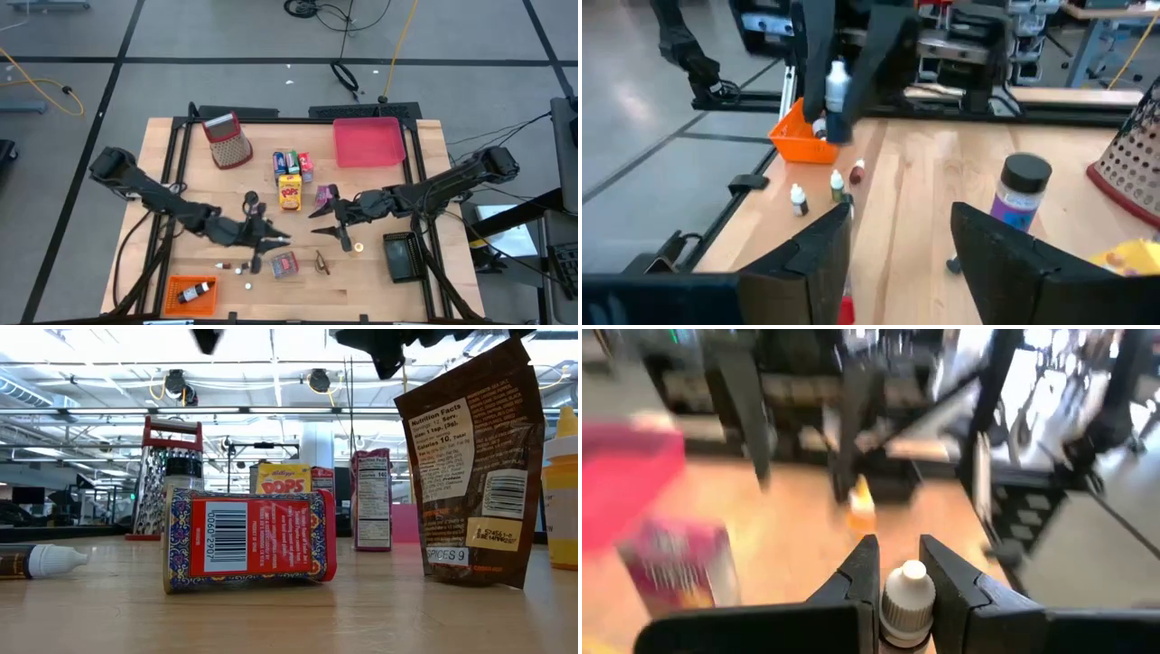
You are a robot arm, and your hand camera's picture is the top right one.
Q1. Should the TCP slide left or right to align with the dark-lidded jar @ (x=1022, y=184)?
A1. right

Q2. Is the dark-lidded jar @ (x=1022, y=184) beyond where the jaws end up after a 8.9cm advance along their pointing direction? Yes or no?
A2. yes

